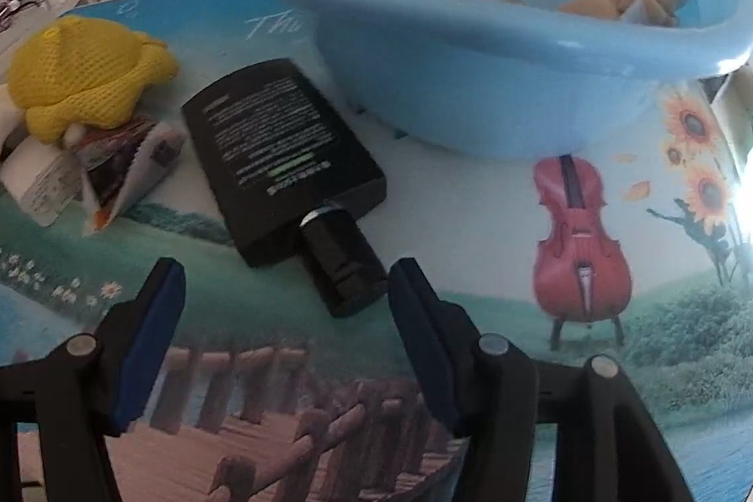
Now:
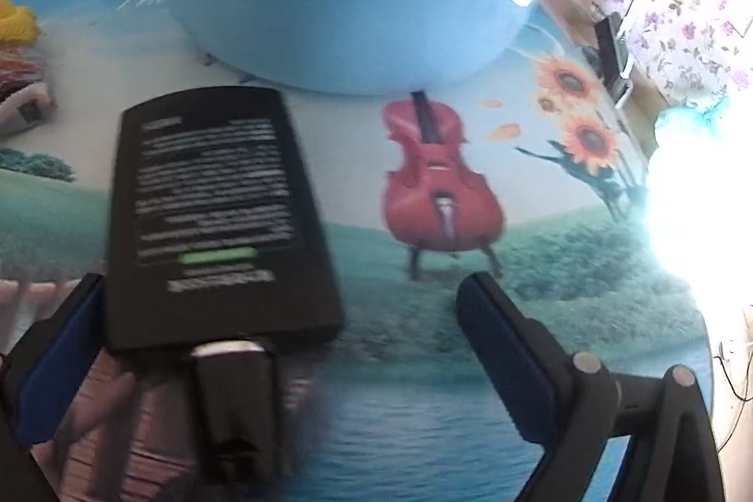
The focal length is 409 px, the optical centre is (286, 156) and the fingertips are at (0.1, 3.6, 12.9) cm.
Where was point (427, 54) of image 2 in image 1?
[575, 123]
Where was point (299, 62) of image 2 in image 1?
[464, 132]
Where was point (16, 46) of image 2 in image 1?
[151, 89]
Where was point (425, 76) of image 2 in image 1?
[572, 141]
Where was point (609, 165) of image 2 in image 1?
[722, 223]
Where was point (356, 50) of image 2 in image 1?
[512, 123]
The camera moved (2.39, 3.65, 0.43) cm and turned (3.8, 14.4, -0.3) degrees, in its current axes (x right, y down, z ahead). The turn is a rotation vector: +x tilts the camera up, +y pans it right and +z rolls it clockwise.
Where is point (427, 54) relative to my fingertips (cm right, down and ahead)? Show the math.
Same point in image 1: (575, 123)
Lens distortion: large, but it mostly cancels out here
Without the rotation = (575, 123) rotated by (-3.8, -14.4, 0.3) degrees = (441, 154)
Shift in y = 154 - 54 = 100 px
Pixels from centre = 154 - 156 = -2 px
Depth = (focal length · move down - pixels from centre · move ahead) / shift = (409 · 3.65 - (-2) · 0.43) / 100 = (1492.85 - (-0.86)) / 100 = 1493.71 / 100 = 14.9 cm
Right of the camera ≈ 5.5 cm
Down from the camera ≈ -4.0 cm
From the fingertips = (right, down, depth) - fingertips = (5.5, -4.0, 14.9) - (0.1, 3.6, 12.9) = (5.4, -7.6, 2.0) cm
Between the fingers? no
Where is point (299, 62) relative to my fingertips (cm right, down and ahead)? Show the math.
Same point in image 1: (464, 132)
Lens distortion: small
Without the rotation = (464, 132) rotated by (-3.8, -14.4, 0.3) degrees = (351, 161)
Shift in y = 161 - 62 = 99 px
Pixels from centre = 161 - 156 = 5 px
Depth = (focal length · move down - pixels from centre · move ahead) / shift = (409 · 3.65 - 5 · 0.43) / 99 = (1492.85 - 2.15) / 99 = 1490.7 / 99 = 15.1 cm
Right of the camera = (x - centre x) · depth / focal length = (299 - 286) · 15.1 / 409 = 0.5 cm
Down from the camera = (y - centre y) · depth / focal length = (62 - 156) · 15.1 / 409 = -3.5 cm
From the fingertips = (right, down, depth) - fingertips = (0.5, -3.5, 15.1) - (0.1, 3.6, 12.9) = (0.4, -7.1, 2.2) cm
Between the fingers? no
